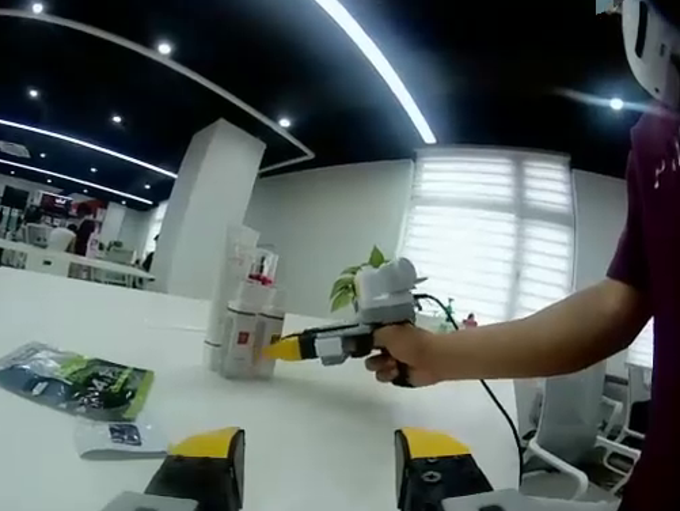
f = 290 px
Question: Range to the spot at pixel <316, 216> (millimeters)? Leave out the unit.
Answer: 3346

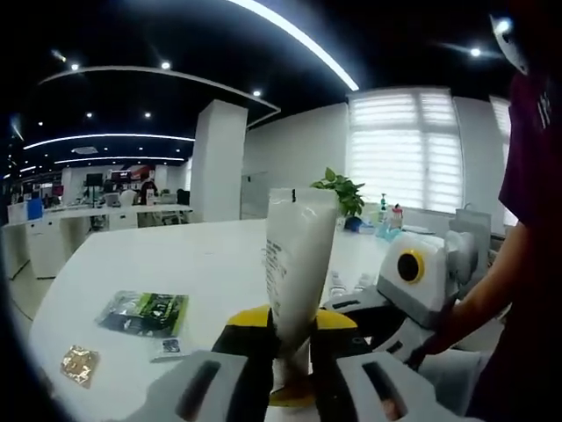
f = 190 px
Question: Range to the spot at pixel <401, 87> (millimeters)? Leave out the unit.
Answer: 1824

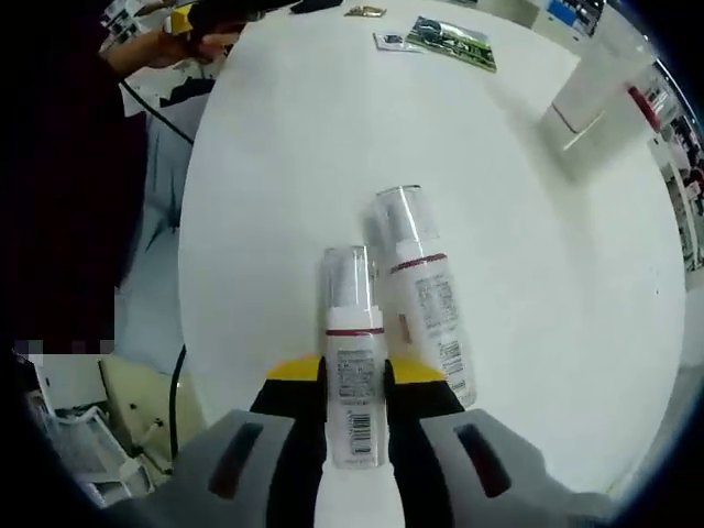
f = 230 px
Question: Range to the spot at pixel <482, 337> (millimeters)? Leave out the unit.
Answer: 149

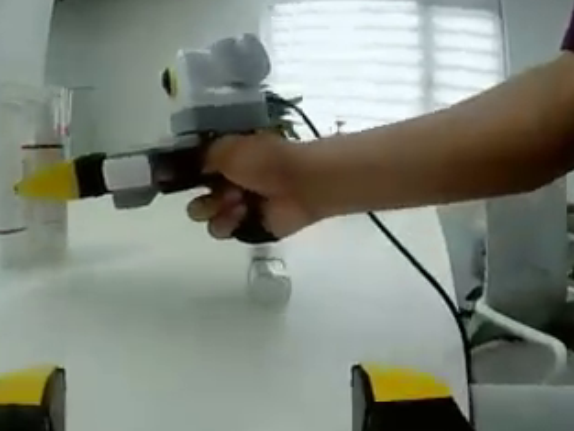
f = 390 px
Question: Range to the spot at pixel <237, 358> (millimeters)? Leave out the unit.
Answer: 199

